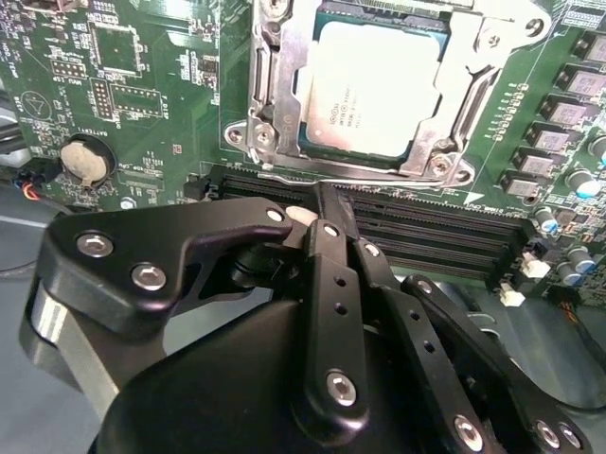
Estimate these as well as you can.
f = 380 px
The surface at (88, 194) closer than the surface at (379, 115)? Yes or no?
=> No.
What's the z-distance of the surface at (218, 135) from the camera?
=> 156 mm.
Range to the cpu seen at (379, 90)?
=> 129 mm.
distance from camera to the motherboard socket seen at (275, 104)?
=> 138 mm.
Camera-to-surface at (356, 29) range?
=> 118 mm.
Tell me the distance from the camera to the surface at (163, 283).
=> 70 mm.
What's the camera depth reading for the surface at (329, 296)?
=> 84 mm.
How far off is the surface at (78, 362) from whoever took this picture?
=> 66 mm.
